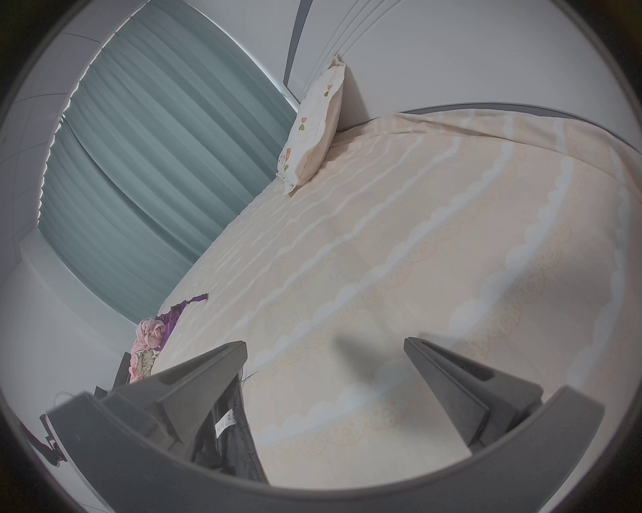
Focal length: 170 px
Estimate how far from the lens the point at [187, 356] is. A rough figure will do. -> ~11 in.
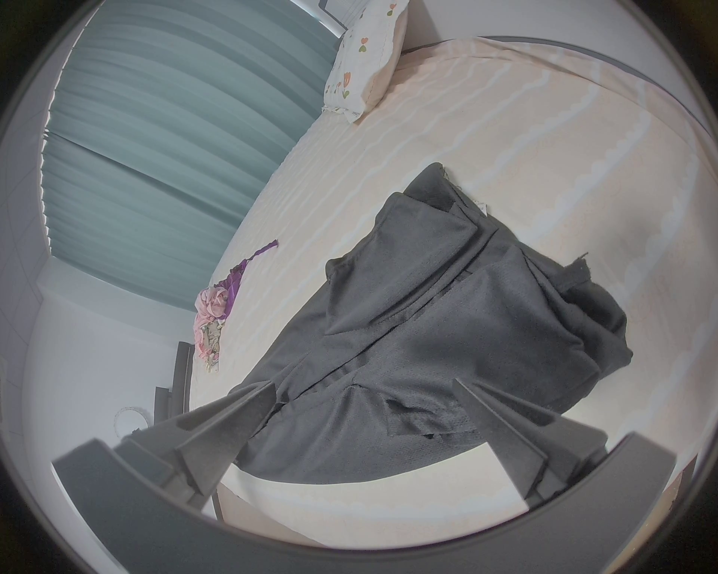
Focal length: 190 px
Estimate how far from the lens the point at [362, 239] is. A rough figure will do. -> ~9 in.
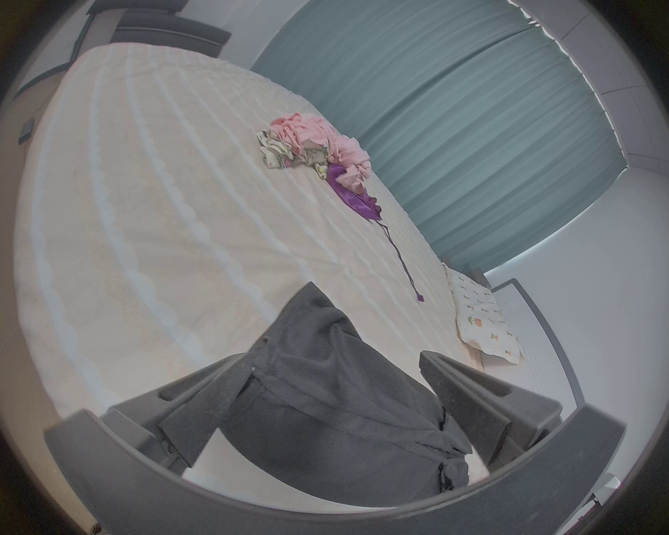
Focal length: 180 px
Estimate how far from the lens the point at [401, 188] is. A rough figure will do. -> ~56 in.
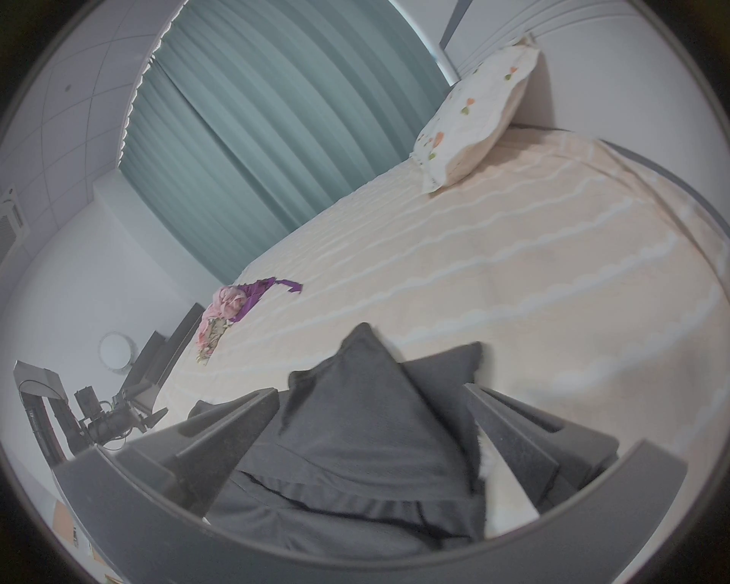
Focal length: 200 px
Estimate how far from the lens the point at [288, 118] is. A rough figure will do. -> ~42 in.
